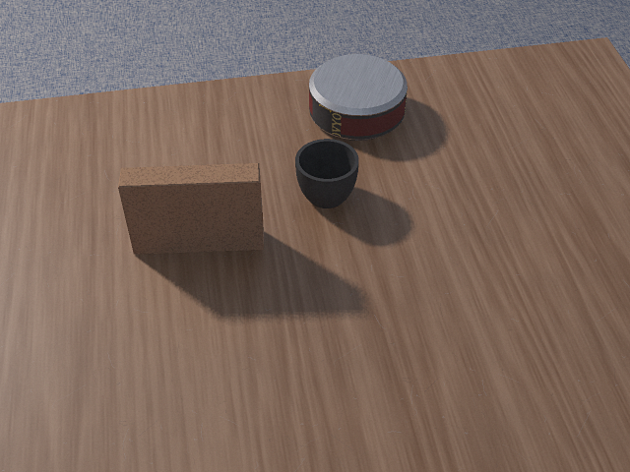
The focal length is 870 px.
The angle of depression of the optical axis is 47°.
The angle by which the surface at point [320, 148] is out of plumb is 2°.
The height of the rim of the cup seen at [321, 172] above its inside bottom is 3.7 cm.
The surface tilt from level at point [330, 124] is 90°.
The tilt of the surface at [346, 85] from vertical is 90°.
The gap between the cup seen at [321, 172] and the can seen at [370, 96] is 4.2 cm.
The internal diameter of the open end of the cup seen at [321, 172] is 4.4 cm.
